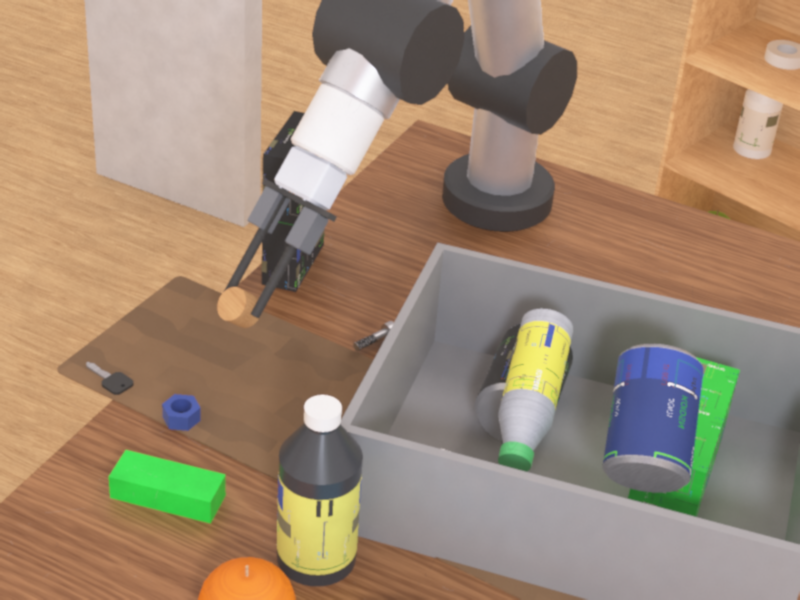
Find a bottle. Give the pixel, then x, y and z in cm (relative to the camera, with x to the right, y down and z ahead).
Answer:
[318, 497], at (-6.6, 16.1, 120.3)

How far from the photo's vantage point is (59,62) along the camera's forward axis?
3767 mm

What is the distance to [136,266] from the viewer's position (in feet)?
10.133

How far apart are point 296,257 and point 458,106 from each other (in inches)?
86.92

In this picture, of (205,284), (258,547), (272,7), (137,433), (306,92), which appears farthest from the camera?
(272,7)

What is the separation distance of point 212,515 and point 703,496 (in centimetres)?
45.6

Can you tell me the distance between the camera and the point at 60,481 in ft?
4.422

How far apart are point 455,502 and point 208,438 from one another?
0.906 ft

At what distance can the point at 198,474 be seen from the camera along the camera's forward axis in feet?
4.360

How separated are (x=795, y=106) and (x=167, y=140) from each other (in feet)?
4.844

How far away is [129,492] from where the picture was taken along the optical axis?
1.324m

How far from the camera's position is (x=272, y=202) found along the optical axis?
56.52 inches

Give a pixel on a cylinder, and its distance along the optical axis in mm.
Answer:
[237, 307], 1416 mm

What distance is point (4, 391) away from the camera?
274.9 cm

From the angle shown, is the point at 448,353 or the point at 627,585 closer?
the point at 627,585

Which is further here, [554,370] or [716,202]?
[716,202]

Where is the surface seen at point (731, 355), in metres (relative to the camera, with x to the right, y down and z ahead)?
(0.323, 0.054, 1.438)

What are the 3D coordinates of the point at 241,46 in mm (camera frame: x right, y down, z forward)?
(-319, -510, 2964)

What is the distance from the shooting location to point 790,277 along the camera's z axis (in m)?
1.684
